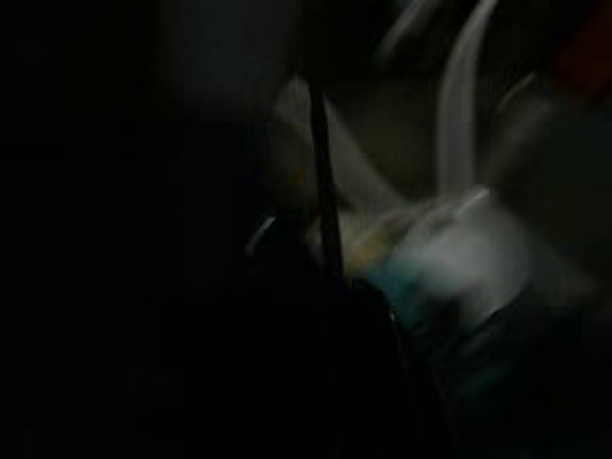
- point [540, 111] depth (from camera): 56 centimetres
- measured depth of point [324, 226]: 10 centimetres
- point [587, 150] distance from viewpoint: 53 centimetres
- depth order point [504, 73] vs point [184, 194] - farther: Point [504, 73]
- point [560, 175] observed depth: 54 centimetres
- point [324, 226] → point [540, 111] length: 60 centimetres
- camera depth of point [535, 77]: 60 centimetres
